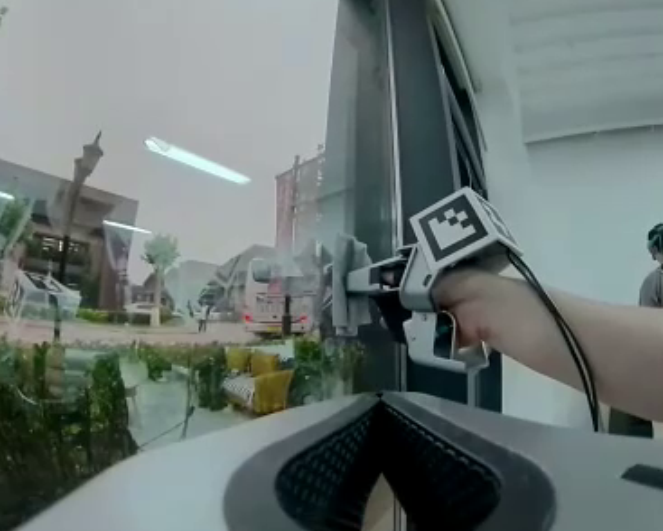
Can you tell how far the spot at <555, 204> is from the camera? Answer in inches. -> 69.3 inches
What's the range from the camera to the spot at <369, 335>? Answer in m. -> 0.475 metres
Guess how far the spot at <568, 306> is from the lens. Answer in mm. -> 173 millimetres
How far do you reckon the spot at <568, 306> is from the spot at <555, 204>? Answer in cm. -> 233.7 centimetres
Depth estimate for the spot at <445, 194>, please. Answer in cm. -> 50.0 centimetres
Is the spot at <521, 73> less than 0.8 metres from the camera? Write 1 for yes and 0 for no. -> 0
